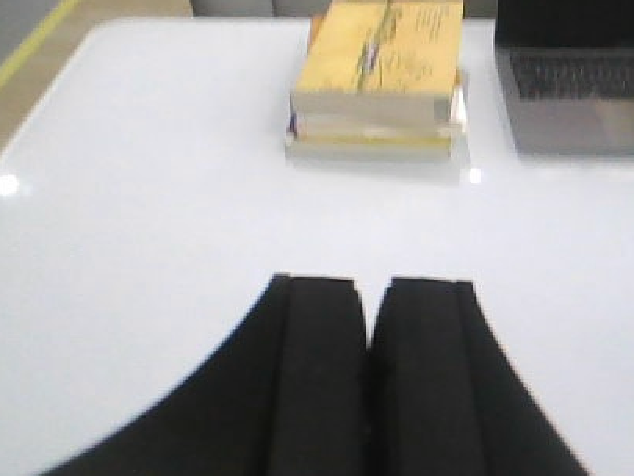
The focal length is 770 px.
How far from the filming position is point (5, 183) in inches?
27.15

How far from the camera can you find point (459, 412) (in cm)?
8.6

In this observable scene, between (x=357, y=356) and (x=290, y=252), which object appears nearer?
(x=357, y=356)

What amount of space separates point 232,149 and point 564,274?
1.056 ft

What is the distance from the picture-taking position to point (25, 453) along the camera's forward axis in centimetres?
48.5

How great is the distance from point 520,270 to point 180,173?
0.31m

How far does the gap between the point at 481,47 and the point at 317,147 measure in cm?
28.5

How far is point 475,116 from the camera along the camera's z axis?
2.448 ft

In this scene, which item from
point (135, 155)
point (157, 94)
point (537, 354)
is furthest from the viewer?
point (157, 94)

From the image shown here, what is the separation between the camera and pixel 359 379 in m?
0.09

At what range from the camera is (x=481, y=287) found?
0.57 meters

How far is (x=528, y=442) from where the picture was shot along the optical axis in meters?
0.08

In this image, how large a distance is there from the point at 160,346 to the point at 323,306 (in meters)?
0.45

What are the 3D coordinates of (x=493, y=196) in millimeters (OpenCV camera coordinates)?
(151, -35, 648)

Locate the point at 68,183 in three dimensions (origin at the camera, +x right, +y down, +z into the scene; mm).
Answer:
(-216, -48, 688)

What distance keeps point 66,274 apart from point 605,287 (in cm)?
40.2

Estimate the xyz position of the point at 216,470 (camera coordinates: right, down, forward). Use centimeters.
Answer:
(-0.9, 2.1, 7.6)

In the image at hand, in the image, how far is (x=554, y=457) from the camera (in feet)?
0.27

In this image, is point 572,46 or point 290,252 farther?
point 572,46

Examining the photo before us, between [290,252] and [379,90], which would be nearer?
[290,252]

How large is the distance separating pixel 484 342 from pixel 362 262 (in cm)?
49.3

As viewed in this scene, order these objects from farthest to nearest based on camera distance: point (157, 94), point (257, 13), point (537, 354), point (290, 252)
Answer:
1. point (257, 13)
2. point (157, 94)
3. point (290, 252)
4. point (537, 354)

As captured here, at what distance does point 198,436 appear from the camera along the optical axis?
3.18 inches
